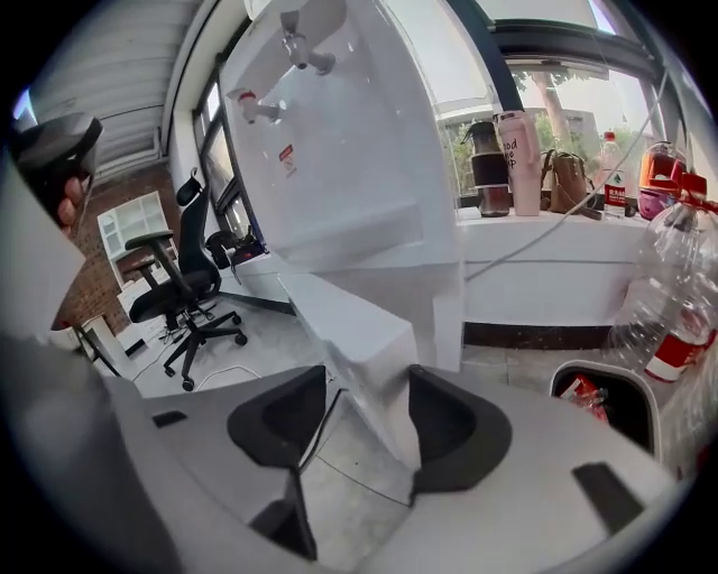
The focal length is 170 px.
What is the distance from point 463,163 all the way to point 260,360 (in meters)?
1.269

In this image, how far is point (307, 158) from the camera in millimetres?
181

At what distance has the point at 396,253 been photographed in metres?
0.168

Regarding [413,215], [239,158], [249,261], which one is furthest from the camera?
[249,261]

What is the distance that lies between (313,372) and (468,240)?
1.380 feet

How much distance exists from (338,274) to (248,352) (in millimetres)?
872

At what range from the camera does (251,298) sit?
53.13 inches

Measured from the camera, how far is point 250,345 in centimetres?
82.8

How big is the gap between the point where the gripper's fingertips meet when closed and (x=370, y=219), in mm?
138

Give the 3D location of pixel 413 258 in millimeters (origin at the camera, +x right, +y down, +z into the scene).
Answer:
(49, -26, 159)

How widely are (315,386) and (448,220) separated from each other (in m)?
0.150

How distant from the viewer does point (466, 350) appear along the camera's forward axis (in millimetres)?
481

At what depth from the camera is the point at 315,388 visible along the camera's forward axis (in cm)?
8.0

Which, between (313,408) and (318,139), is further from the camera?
(318,139)

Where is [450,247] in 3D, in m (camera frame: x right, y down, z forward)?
(0.076, -0.033, 0.135)

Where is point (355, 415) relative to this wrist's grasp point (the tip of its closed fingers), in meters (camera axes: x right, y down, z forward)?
(-0.013, 0.306, 0.296)

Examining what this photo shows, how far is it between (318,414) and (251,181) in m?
0.322

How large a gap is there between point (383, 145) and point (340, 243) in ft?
0.387

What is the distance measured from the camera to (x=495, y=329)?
431 millimetres

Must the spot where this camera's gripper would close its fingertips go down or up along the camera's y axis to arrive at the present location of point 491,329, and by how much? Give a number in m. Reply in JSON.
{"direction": "down", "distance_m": 0.080}

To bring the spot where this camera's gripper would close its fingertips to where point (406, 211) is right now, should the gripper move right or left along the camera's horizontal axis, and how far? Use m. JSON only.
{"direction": "right", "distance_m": 0.047}

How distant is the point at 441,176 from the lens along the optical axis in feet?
0.372

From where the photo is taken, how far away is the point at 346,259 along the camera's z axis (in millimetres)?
213

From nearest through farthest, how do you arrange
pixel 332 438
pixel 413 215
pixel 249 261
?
pixel 413 215
pixel 332 438
pixel 249 261

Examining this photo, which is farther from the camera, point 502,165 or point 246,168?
point 502,165

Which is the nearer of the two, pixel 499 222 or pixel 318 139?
pixel 318 139

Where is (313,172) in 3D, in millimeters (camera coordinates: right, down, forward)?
(-61, -143, 187)
